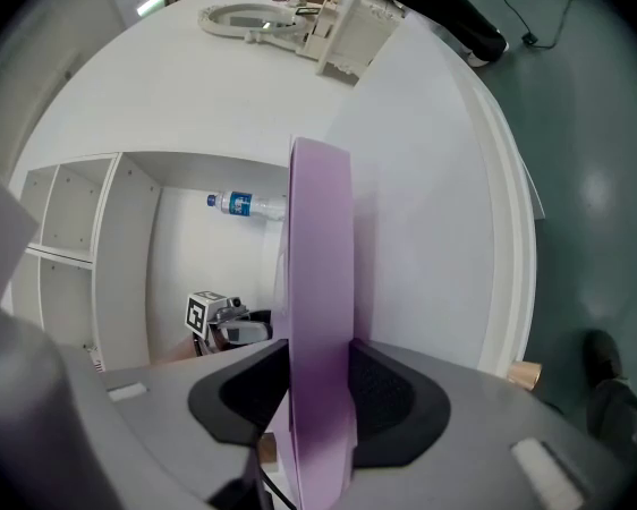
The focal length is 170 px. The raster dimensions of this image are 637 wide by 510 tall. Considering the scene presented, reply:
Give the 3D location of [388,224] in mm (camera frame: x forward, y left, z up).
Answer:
(103, -44, 19)

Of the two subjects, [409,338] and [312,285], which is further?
[312,285]

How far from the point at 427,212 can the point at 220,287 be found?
653mm

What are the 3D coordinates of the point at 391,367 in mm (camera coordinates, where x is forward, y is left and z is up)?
(65, -33, -51)

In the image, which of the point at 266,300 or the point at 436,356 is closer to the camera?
the point at 436,356

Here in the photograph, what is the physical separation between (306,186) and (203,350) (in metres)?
0.330

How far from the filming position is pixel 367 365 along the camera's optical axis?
81 millimetres

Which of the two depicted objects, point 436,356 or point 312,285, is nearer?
point 436,356

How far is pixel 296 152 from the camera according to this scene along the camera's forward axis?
0.337ft

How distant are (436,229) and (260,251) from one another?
60.6cm

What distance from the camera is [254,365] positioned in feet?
0.231

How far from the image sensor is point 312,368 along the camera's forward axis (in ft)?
0.311

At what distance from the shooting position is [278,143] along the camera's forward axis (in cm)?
59.1

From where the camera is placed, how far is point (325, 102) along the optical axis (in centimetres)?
65.3

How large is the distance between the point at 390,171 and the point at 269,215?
0.393 meters

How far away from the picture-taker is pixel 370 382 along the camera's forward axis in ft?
0.253

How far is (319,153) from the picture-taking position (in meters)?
0.106

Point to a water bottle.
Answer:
(245, 206)
